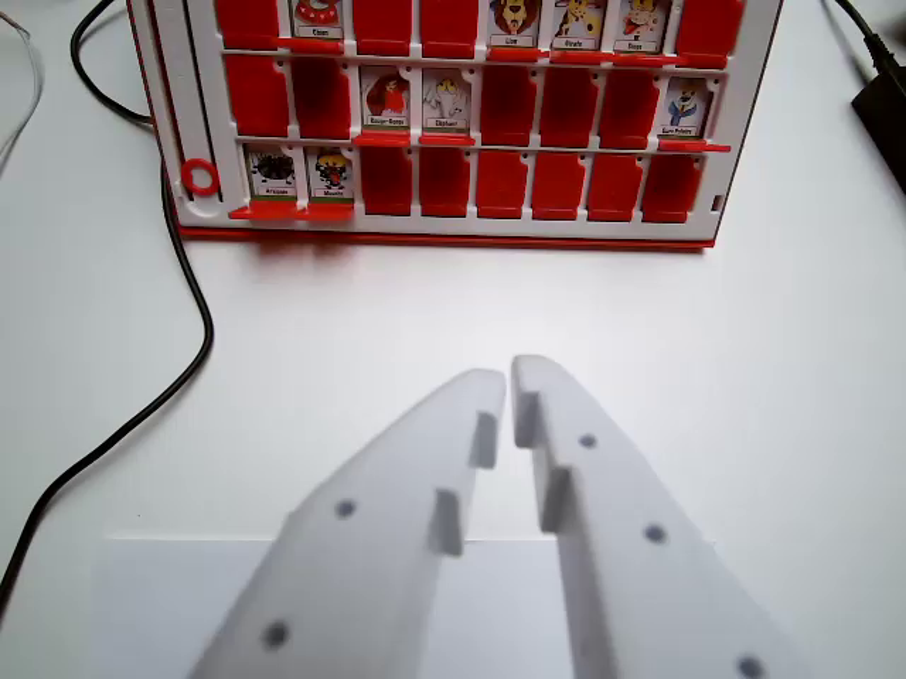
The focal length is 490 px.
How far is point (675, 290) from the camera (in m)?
0.284
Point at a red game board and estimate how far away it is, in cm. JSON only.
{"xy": [453, 129], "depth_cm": 25.9}
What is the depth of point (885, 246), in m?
0.301
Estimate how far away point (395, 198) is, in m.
0.269
